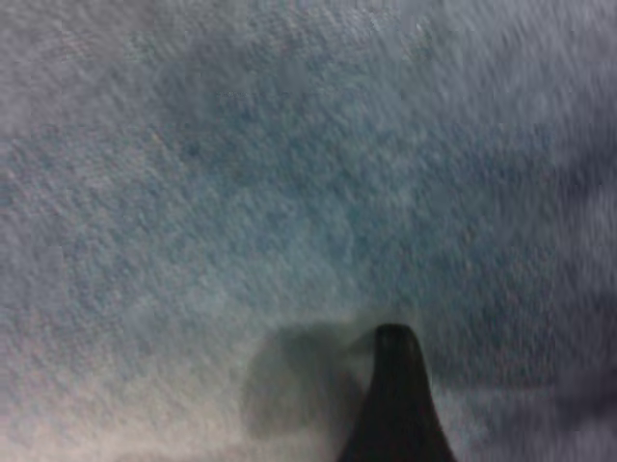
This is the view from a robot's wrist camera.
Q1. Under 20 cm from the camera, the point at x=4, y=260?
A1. yes

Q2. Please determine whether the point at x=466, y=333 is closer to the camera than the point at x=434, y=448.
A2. no

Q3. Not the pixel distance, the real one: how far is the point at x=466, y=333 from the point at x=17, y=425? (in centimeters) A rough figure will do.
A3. ~10 cm

